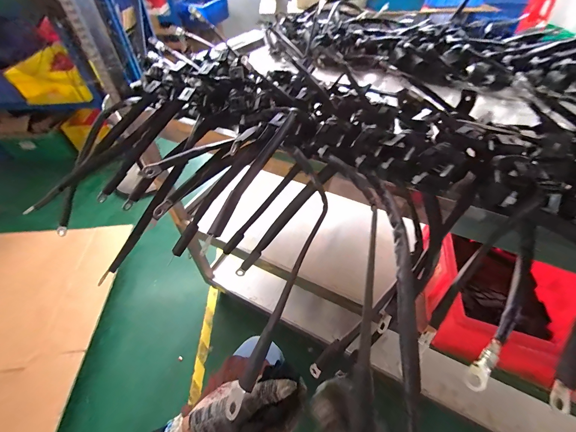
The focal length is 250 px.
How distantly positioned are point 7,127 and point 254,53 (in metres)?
1.833

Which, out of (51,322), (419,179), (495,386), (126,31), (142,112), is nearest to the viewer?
(419,179)

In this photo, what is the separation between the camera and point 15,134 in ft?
5.398

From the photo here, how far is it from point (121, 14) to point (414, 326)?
2868 mm

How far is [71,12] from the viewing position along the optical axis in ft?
1.471

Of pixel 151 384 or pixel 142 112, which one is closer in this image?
pixel 142 112

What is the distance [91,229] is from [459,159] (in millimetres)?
1642

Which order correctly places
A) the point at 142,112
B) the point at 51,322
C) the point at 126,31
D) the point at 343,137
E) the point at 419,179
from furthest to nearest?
1. the point at 126,31
2. the point at 51,322
3. the point at 142,112
4. the point at 343,137
5. the point at 419,179

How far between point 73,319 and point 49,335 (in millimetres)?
96

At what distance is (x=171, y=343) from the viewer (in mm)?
1100

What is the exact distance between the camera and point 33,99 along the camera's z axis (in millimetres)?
1563

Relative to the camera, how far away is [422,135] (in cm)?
38.0

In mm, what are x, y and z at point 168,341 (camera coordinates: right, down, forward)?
(-522, 549, 1103)

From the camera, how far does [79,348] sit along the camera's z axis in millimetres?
975

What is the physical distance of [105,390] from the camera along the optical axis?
96.6 cm

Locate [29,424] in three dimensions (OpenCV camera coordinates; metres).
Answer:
(-0.829, 0.667, 0.811)

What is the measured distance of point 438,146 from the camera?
1.174ft

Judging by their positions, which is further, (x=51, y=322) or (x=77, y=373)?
(x=51, y=322)

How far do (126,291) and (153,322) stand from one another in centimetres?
19.6

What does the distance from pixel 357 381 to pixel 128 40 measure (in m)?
2.932

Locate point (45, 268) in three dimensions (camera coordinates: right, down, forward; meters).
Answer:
(-1.165, 0.250, 1.215)

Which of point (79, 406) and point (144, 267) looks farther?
point (144, 267)

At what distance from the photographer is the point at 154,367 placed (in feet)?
3.398
